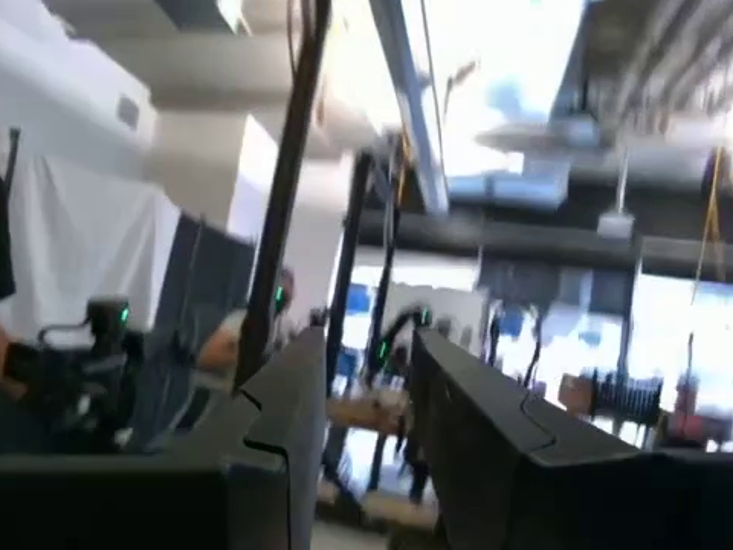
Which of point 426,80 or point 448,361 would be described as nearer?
point 448,361

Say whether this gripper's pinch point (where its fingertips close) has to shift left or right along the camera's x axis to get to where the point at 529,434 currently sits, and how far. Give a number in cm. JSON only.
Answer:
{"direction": "right", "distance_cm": 1.9}

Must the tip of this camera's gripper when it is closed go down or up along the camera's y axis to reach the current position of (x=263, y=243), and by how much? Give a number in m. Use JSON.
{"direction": "up", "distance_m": 0.072}

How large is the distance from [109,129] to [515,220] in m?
3.088

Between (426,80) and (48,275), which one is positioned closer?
(48,275)

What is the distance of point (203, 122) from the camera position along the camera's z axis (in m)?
3.564

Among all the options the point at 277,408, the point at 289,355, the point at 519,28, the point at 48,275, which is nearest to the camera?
the point at 277,408

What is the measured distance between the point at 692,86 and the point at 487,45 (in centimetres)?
123.0

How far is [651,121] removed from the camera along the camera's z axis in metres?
3.340

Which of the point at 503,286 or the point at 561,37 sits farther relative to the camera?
the point at 503,286

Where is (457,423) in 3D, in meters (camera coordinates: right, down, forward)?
(0.014, 0.024, 0.081)

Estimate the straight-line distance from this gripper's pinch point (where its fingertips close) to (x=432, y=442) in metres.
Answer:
0.023

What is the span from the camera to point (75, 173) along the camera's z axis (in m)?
2.719

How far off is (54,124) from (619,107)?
3.511m

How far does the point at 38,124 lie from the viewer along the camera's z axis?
2.777 meters

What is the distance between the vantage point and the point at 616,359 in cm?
368.0

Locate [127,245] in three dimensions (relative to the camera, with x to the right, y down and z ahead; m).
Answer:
(-1.520, -0.189, 3.064)

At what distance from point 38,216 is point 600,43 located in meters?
3.219

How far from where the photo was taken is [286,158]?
0.866 m

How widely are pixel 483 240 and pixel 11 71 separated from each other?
133.38 inches

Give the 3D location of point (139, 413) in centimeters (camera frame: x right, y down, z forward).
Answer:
(-40.3, 24.6, 85.7)

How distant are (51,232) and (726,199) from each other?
449.4cm

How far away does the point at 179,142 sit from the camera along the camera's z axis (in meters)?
3.577

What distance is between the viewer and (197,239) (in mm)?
3806

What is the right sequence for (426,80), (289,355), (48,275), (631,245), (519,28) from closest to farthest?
(289,355) → (48,275) → (519,28) → (426,80) → (631,245)

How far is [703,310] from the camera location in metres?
3.640

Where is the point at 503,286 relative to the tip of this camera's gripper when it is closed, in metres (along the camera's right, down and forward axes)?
(1.059, 0.071, 3.892)
